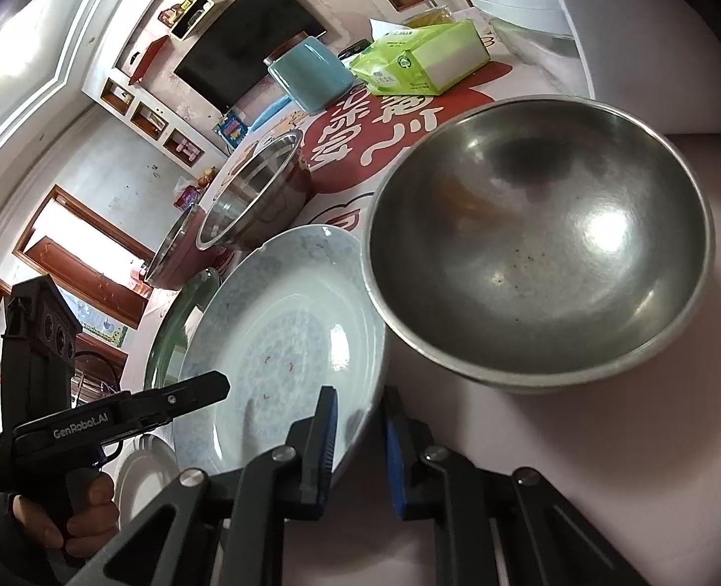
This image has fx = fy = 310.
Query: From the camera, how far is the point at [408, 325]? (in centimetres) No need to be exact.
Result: Around 7 centimetres.
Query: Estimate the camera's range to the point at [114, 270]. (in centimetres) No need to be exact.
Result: I'd estimate 306 centimetres.
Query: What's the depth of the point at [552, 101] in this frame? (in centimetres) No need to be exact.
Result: 8 centimetres from the camera.
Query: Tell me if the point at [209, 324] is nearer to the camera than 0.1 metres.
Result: Nope
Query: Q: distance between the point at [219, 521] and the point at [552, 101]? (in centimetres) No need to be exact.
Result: Looks like 17 centimetres.
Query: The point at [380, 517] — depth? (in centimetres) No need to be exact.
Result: The depth is 10 centimetres.
